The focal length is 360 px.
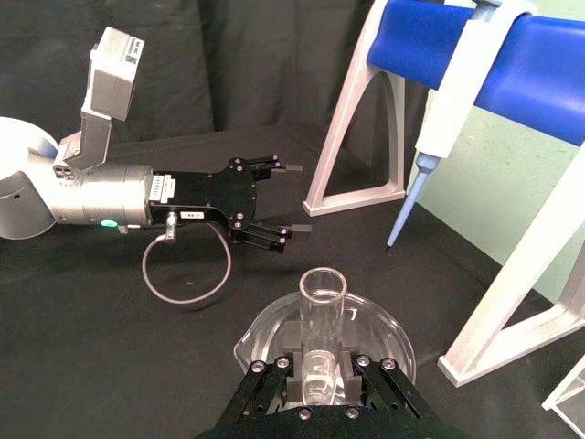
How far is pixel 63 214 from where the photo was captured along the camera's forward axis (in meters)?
0.306

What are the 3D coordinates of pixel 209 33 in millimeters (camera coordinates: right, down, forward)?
(-149, -339, 648)

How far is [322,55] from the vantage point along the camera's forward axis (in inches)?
28.83

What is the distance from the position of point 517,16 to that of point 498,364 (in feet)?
0.943

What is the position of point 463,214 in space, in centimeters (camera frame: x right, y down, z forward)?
(40.6, -1.3, 84.6)

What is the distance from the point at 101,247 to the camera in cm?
44.0

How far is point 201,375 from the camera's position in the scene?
31.0 cm

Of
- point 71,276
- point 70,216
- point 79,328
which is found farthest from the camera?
point 71,276

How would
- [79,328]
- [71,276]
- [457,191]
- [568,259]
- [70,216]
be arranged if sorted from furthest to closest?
1. [457,191]
2. [568,259]
3. [71,276]
4. [79,328]
5. [70,216]

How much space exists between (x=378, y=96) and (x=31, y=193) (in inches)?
28.65

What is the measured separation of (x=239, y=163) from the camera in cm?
36.3

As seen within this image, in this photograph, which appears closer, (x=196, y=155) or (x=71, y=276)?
(x=71, y=276)

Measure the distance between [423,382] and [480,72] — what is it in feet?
0.854

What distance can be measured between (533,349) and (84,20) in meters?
0.745

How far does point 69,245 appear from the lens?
43.9cm

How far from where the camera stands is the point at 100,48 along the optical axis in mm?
214

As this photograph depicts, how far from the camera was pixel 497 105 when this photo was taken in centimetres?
27.8

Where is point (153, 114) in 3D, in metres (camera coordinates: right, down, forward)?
(-0.265, -0.202, 0.685)

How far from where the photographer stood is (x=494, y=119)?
721mm

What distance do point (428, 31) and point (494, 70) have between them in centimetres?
9.0

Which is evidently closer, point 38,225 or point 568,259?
point 38,225

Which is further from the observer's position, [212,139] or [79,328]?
[212,139]

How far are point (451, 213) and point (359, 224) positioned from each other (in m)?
0.484
